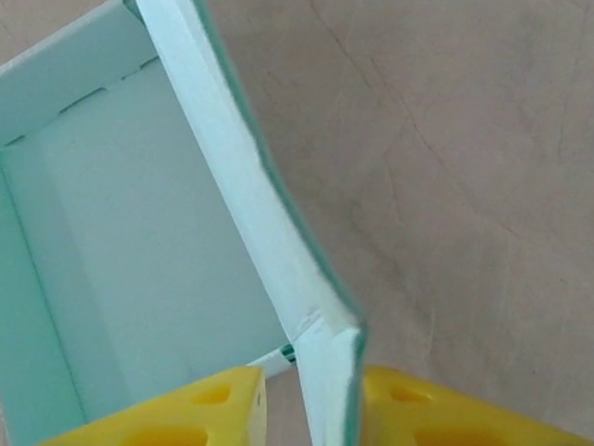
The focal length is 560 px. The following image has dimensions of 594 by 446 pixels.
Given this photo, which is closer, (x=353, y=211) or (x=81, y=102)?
(x=353, y=211)

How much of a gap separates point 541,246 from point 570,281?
0.051 feet

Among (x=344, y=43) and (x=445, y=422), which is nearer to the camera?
(x=445, y=422)

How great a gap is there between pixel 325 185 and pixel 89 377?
13.3 centimetres

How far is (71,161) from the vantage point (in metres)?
0.257

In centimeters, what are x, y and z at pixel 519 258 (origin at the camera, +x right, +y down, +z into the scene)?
(8.1, 1.3, 20.2)

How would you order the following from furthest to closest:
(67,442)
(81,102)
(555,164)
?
(81,102)
(555,164)
(67,442)

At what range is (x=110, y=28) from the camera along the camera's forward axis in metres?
0.220

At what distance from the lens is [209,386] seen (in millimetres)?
85

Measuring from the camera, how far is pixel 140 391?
0.239 m

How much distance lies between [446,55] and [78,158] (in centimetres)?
17.0

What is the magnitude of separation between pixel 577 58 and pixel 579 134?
0.095 feet

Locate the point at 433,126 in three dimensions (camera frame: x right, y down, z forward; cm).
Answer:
(5.3, -3.8, 21.4)

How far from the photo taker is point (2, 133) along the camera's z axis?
0.252 meters

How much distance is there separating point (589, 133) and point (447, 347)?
0.307 ft

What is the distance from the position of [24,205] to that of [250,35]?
13.2 centimetres

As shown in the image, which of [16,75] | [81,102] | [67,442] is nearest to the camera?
[67,442]

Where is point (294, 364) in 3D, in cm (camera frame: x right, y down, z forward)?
(-0.1, 5.5, 22.2)

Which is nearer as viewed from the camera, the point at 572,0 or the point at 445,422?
the point at 445,422

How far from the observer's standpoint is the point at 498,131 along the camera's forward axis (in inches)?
8.14

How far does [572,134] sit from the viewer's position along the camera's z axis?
200mm

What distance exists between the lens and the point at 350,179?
0.221 meters

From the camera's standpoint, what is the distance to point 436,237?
21.1cm
